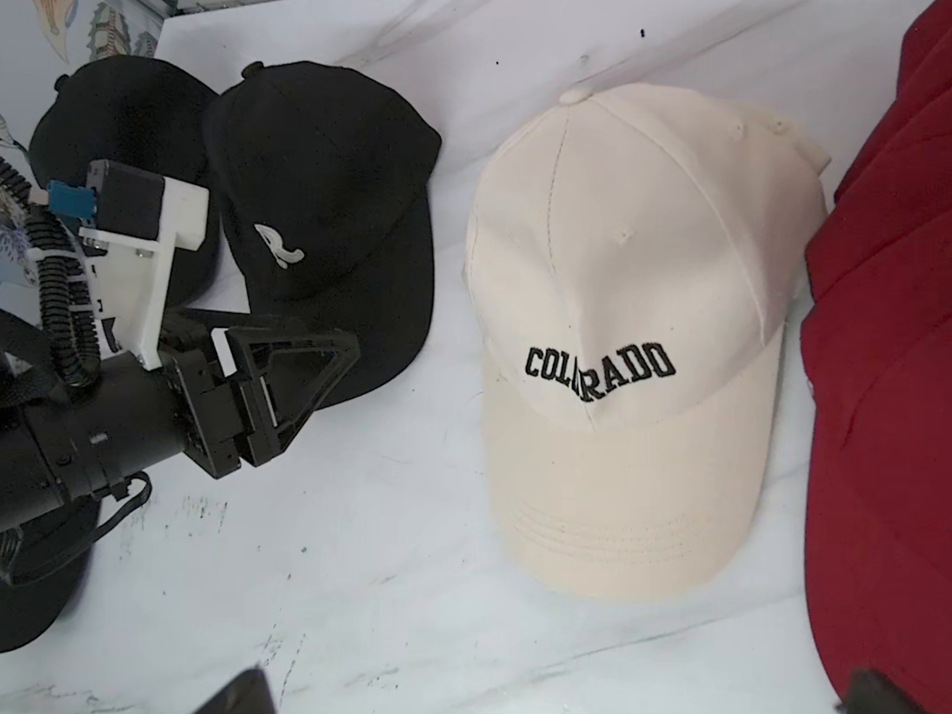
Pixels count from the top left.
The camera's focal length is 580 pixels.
Compared with the fingertips, the black cap at (x=323, y=150) sits off to the side by 15.6 centimetres to the left.
The forward distance from the fingertips along the tool axis to the black cap at (x=323, y=150) is 34.3 centimetres.
Seen from the hand camera, aiming at the black cap at (x=323, y=150) calls for a shift up.
